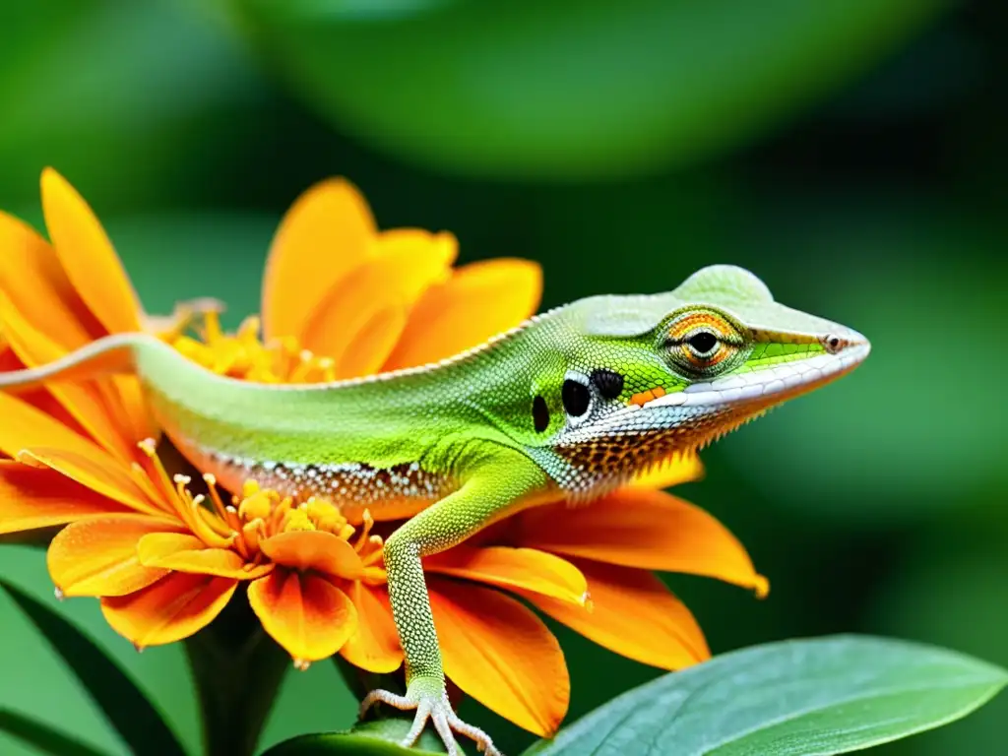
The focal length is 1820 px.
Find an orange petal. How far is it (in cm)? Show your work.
Location: (642, 535)
Endpoints: (519, 515), (765, 580)
Span in the image = √((765 - 519)² + (580 - 515)²) = 254 px
Actual span ≈ 1.5 cm
Depth = focal length · actual span / span in the image = 1820 · 1.5 / 254 = 10.7 cm
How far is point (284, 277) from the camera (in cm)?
12.7
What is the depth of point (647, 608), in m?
0.107
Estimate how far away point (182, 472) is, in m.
0.114
